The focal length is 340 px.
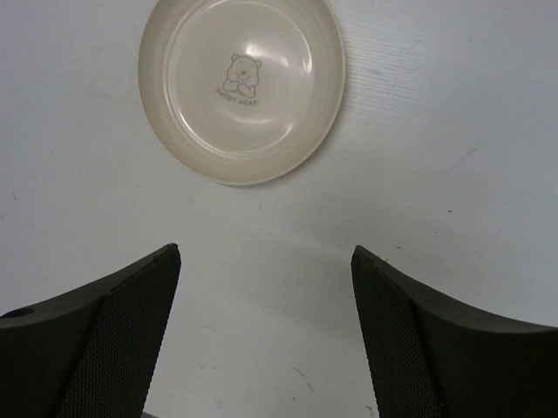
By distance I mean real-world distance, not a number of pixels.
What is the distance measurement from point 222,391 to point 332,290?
0.20 m

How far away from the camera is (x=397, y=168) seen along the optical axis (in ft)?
1.03

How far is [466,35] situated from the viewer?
0.28 m

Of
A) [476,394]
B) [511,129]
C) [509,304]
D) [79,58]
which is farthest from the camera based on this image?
[79,58]

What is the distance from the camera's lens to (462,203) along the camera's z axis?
30.9 cm

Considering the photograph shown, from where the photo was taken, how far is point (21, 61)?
14.95 inches

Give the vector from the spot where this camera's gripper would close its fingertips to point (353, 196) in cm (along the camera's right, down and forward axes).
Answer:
(7.8, -3.4, 18.1)

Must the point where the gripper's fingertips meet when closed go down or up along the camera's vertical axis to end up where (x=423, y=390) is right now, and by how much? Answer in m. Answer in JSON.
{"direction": "down", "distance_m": 0.023}

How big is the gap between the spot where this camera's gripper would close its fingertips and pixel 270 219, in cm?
20.5

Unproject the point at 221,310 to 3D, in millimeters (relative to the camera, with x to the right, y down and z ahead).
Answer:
(-67, 110, 390)

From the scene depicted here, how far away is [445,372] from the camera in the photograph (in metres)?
0.07

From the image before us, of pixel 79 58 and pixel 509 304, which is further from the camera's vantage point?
pixel 79 58

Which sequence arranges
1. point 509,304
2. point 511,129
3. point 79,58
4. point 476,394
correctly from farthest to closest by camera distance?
point 79,58, point 509,304, point 511,129, point 476,394

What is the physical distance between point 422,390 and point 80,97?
16.70 inches

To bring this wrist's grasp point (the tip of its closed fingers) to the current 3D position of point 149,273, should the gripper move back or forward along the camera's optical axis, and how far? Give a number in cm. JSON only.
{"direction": "back", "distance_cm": 3.6}

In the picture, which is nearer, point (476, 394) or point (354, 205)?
point (476, 394)

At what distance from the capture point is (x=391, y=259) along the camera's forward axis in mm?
335

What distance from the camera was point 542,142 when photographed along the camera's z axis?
0.28 metres

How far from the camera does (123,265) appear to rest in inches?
16.04

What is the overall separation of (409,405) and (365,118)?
27.0 cm

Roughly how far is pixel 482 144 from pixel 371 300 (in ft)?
0.82

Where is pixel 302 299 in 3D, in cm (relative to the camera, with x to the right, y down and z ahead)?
(2.5, 9.1, 36.5)

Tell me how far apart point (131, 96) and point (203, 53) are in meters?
0.09

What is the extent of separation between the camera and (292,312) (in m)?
0.37

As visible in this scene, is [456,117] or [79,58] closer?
[456,117]

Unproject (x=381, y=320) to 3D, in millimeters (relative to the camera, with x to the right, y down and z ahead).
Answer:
(32, 33, 105)

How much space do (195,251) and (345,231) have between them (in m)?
0.17
